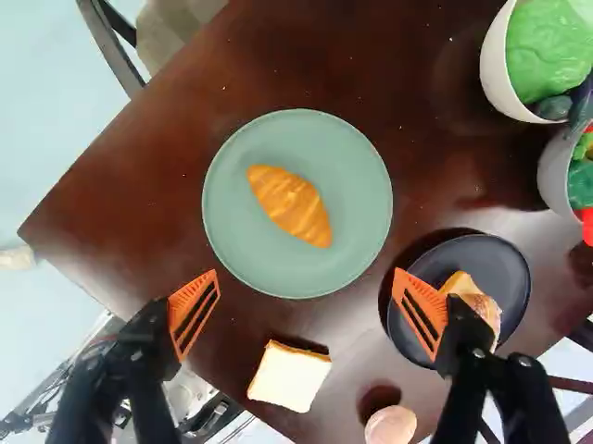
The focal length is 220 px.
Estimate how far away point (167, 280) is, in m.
0.328
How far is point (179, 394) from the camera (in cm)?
57.9
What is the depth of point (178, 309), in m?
0.123
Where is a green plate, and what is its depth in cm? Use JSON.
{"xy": [309, 142], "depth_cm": 28.8}
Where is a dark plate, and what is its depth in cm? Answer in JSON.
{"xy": [497, 265], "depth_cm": 36.3}
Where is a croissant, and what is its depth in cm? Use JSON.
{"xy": [289, 199], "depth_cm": 26.8}
